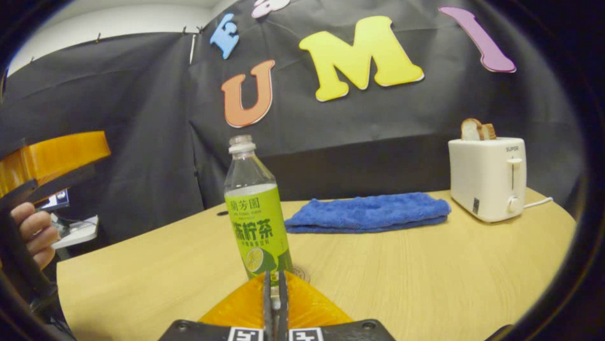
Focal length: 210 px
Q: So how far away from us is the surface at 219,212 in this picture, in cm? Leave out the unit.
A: 71
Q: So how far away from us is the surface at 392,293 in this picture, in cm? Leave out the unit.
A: 17
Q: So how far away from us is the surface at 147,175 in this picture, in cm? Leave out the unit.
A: 85
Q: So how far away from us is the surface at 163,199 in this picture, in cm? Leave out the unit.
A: 88
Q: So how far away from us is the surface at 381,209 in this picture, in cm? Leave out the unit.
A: 40
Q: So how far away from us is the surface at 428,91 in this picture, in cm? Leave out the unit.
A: 43
